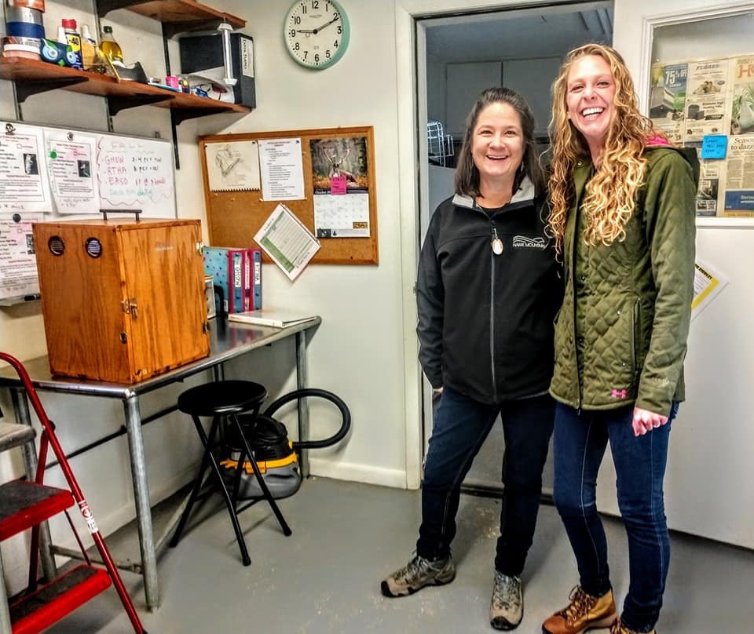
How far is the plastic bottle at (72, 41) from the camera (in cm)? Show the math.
Edge pixels: (68, 18), (78, 69)
Real size ≈ 16.5 cm
Apparent size = √((78 - 68)² + (69 - 18)²) = 52 px
Focal length ≈ 640 px
Distance = focal length · real size / apparent size = 640 · 16.5 / 52 = 203.1 cm
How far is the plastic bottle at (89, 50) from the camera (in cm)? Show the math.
Edge pixels: (86, 24), (90, 68)
Real size ≈ 14.6 cm
Apparent size = √((90 - 86)² + (68 - 24)²) = 44 px
Distance = focal length · real size / apparent size = 640 · 14.6 / 44 = 212.4 cm
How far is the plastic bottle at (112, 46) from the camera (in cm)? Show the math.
Edge pixels: (104, 25), (120, 62)
Real size ≈ 14.1 cm
Apparent size = √((120 - 104)² + (62 - 25)²) = 40 px
Distance = focal length · real size / apparent size = 640 · 14.1 / 40 = 225.6 cm
